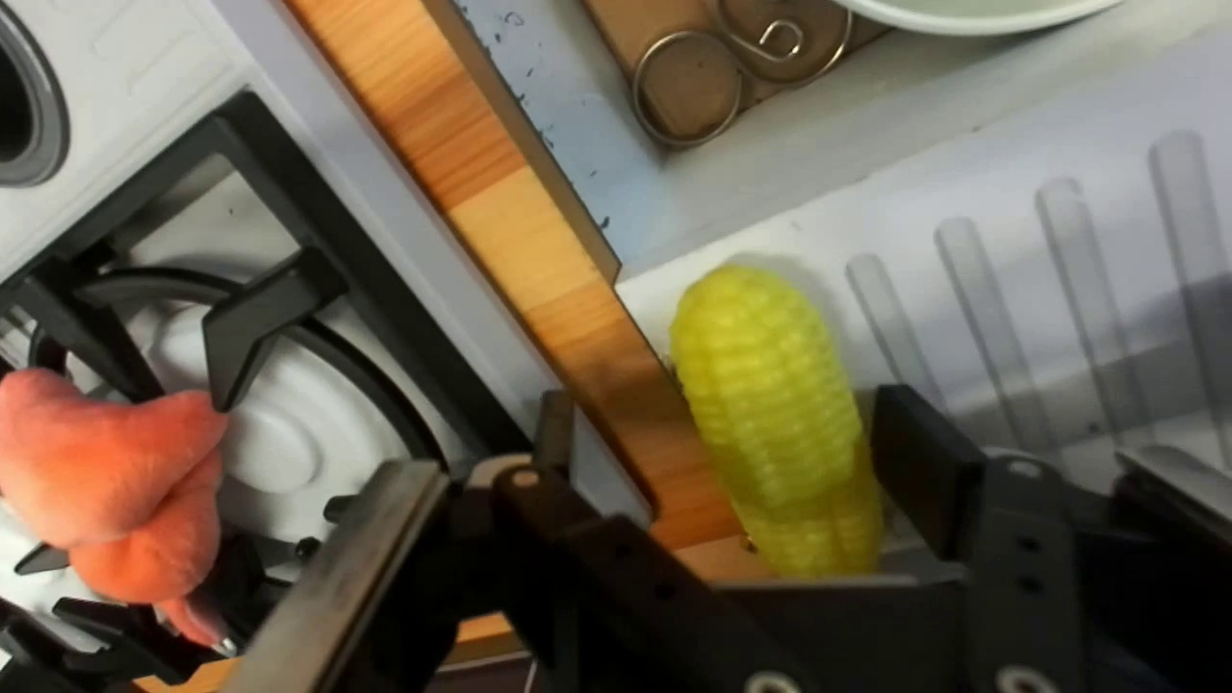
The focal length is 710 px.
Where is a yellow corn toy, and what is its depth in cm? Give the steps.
Pixel: (775, 404)
Opposite edges: (709, 454), (854, 394)
Apparent size = sqrt((854 - 709)**2 + (454 - 394)**2) = 157 px
Physical size ~ 3.4 cm
Depth = focal length * physical size / apparent size = 710 * 3.4 / 157 = 15.4 cm
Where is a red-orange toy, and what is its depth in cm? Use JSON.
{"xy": [111, 472], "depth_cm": 15.2}
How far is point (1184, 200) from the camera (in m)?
0.129
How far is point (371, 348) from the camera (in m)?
0.160
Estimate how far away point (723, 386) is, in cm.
14.8
